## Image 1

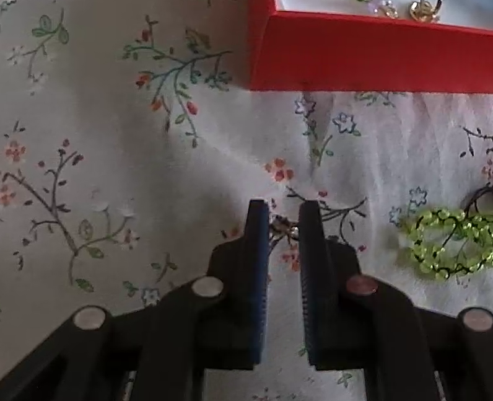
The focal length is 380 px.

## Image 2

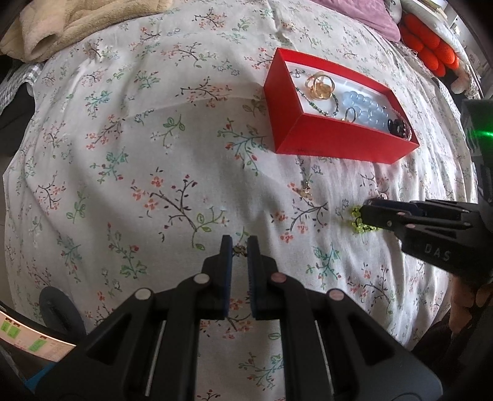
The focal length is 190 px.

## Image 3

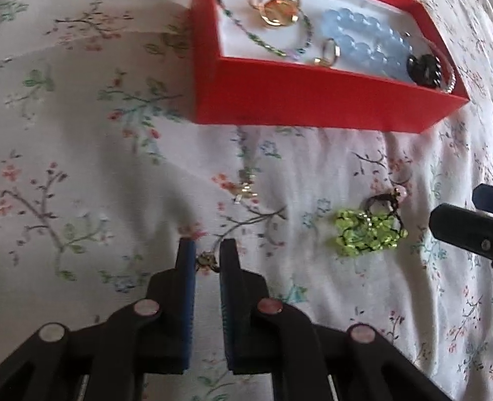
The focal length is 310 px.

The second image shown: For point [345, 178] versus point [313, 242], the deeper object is point [345, 178].
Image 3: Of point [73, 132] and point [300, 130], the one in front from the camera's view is point [73, 132].
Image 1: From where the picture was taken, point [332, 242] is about 0.100 m away.
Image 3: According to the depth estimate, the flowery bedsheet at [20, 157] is 0.131 m from the camera.
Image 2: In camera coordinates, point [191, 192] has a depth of 0.150 m.
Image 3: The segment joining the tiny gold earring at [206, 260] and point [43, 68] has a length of 0.146 m.
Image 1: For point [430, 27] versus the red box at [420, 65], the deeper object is the red box at [420, 65].
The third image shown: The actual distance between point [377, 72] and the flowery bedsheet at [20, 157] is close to 0.211 m.
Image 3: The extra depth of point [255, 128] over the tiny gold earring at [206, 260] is 0.025 m.
